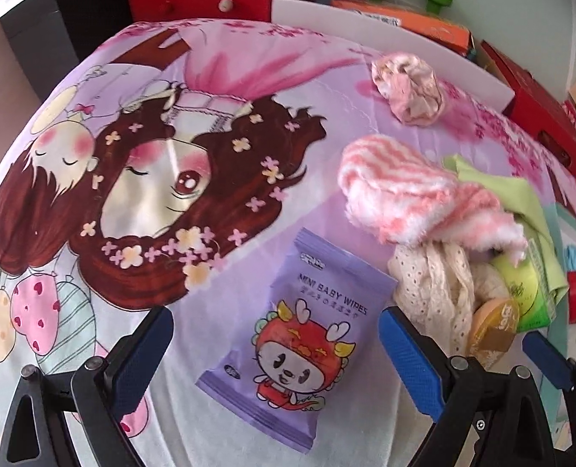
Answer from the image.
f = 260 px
[INFO] distance camera to the purple baby wipes packet at 297,339: 11.2 cm
[INFO] the spot at pixel 288,136 to the purple baby wipes packet at 297,339 dist: 14.2 cm
[INFO] Euclidean the spot at pixel 124,58–the spot at pixel 464,153: 38.8 cm
[INFO] nearer to lens (the spot at pixel 224,210 / the spot at pixel 464,153): The spot at pixel 224,210
[INFO] the spot at pixel 224,210 to the spot at pixel 82,148 dist: 14.1 cm
[INFO] the spot at pixel 428,285 camera depth: 12.3 cm
[INFO] 3D distance between the spot at pixel 329,386 and the spot at pixel 428,285: 7.2 cm
